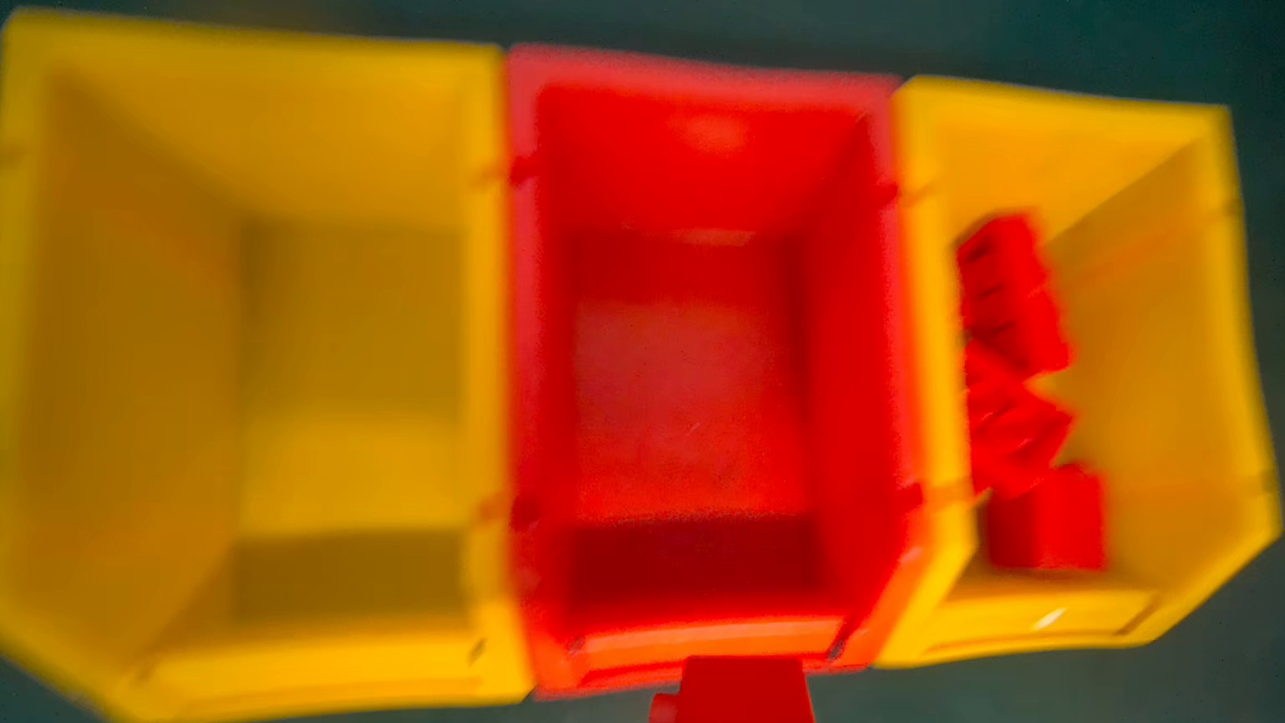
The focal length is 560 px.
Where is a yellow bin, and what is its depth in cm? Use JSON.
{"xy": [234, 529], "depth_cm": 20.3}
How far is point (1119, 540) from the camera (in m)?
0.218
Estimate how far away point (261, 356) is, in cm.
21.1
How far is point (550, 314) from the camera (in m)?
0.170
